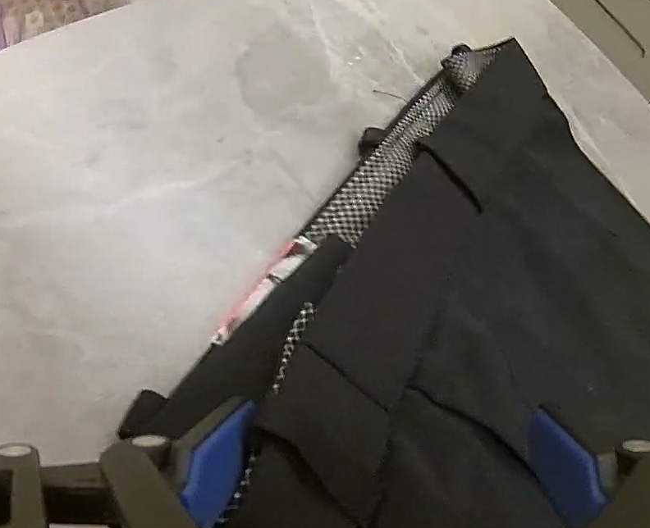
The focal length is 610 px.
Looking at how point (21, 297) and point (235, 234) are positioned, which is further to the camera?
point (235, 234)

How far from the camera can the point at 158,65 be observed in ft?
0.773

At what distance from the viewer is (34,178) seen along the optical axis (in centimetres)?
18.1

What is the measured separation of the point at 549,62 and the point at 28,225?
0.390m

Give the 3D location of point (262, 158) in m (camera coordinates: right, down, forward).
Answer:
(-0.025, -0.041, 0.239)

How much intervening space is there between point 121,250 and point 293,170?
8.4 cm

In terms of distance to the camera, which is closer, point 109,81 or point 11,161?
point 11,161

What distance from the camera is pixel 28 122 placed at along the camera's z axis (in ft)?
0.622

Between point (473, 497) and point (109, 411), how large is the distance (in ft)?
0.376

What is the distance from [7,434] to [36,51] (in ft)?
0.463

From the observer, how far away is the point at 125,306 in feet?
0.583

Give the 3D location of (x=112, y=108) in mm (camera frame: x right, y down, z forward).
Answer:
(-78, -56, 212)

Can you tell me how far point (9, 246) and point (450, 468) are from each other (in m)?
0.152

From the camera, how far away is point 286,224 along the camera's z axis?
0.751ft

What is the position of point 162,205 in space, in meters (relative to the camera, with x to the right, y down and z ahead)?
(-0.055, -0.020, 0.204)

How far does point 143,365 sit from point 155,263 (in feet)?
0.115

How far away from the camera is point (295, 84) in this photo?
272 mm

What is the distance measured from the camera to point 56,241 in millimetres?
175

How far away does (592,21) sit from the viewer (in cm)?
136.6

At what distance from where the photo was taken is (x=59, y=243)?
176 mm
